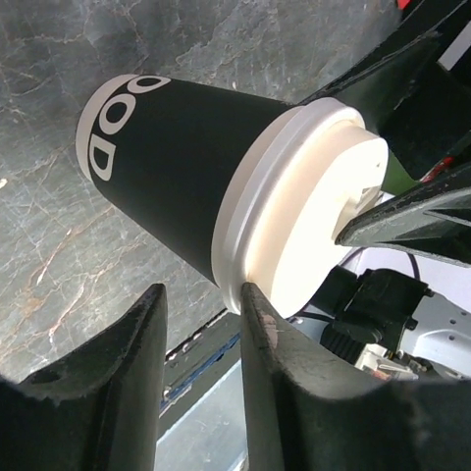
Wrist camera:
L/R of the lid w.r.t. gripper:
right
